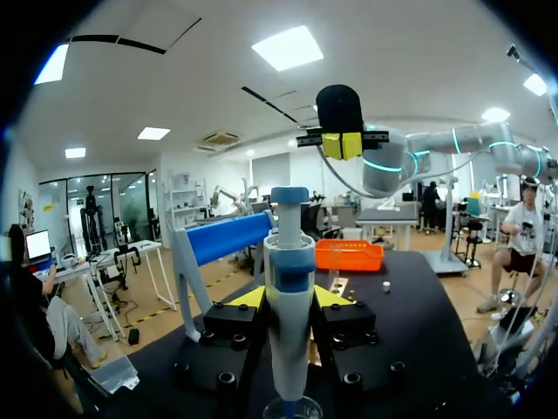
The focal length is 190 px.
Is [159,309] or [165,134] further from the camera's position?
[165,134]

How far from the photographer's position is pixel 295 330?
0.300 ft

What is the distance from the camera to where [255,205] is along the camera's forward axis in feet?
8.57

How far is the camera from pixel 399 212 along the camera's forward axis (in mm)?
2153

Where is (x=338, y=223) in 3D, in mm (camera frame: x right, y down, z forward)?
(1137, 97, 4102)

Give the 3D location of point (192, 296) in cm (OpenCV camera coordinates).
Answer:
(-116.4, 93.8, 188.6)

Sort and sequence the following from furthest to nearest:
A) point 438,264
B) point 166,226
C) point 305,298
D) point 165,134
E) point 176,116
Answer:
point 166,226 > point 165,134 > point 176,116 > point 438,264 > point 305,298

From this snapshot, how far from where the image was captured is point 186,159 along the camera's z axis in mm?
4436

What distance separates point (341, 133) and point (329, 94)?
2.52 inches

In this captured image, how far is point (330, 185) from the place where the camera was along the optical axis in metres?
5.43

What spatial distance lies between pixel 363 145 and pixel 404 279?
531 mm

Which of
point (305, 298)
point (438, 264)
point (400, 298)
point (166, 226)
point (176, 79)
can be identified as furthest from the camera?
point (166, 226)

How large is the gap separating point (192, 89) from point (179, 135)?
1.79m

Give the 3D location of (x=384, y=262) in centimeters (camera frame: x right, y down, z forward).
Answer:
(41.6, 19.0, 71.7)

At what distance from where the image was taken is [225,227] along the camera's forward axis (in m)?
0.37

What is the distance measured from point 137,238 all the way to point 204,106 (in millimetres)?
4378

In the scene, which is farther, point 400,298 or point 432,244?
point 432,244

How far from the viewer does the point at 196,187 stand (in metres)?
4.65

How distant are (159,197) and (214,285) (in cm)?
339.2

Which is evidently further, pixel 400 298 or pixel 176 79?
pixel 176 79

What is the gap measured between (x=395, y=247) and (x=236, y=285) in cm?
261.4

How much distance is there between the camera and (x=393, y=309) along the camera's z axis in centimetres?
39.6

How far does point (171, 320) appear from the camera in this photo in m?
1.36
